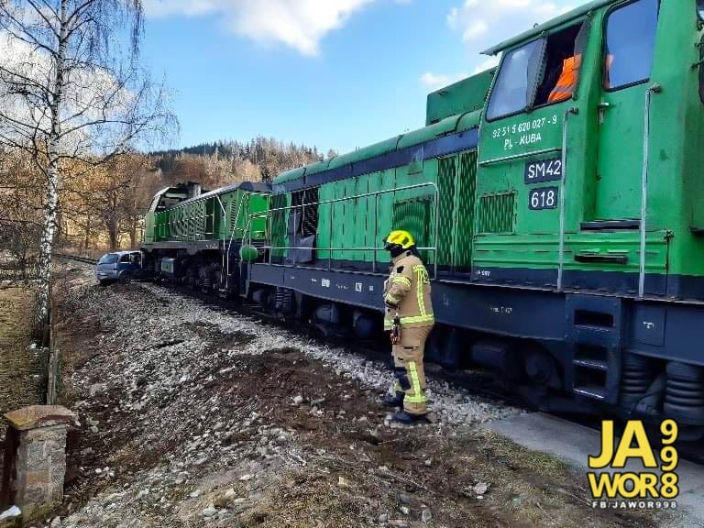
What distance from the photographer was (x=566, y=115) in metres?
4.41

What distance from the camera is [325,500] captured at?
3232mm

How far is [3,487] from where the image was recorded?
15.6 feet

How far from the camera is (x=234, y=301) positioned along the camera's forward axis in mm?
14797

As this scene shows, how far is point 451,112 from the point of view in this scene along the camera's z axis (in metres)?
6.96

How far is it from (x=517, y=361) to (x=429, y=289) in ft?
3.56

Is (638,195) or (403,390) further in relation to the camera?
(403,390)

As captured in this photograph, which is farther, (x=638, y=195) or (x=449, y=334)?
(x=449, y=334)

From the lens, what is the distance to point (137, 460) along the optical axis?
17.4ft

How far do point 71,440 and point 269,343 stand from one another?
3.39 m

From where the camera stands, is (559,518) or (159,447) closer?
(559,518)

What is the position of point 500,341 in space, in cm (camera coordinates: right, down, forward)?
(147, 76, 518)

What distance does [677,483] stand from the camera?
3.64 metres

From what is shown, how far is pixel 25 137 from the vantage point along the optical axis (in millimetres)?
11758

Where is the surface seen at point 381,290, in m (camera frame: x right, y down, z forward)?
(0.38, 0.33, 6.75)

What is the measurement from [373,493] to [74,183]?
1728 cm

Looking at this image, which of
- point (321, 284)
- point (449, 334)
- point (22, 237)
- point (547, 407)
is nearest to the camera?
point (547, 407)

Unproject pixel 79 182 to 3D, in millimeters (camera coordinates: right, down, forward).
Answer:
(-9123, -2714, 17625)

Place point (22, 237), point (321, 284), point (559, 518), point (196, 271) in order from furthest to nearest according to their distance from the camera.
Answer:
point (196, 271), point (22, 237), point (321, 284), point (559, 518)

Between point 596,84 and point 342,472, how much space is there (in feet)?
11.9

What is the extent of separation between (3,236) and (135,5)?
6.33m

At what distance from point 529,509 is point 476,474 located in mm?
558

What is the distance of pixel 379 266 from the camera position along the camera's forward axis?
7703 mm
